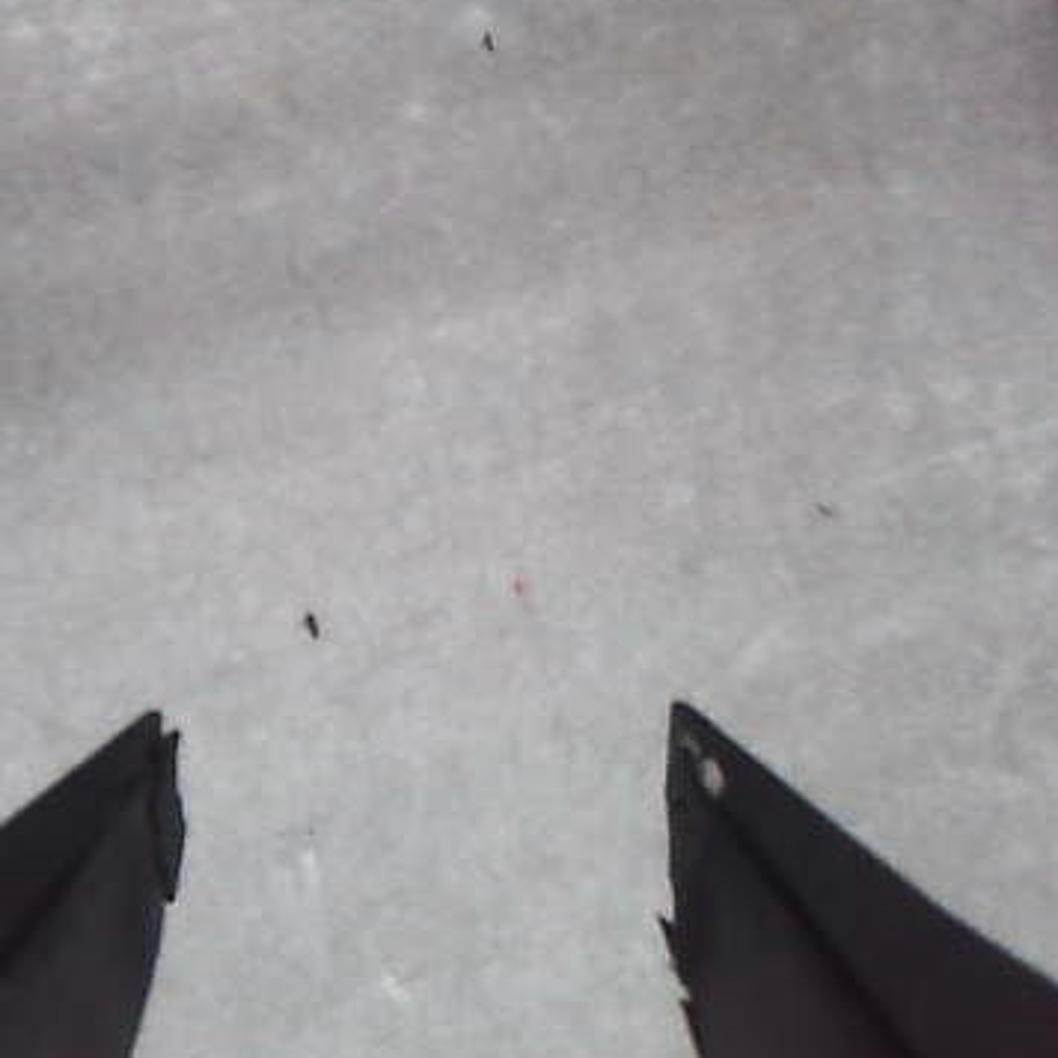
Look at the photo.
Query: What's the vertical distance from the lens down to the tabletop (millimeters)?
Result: 275
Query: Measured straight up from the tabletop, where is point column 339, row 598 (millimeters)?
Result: 0
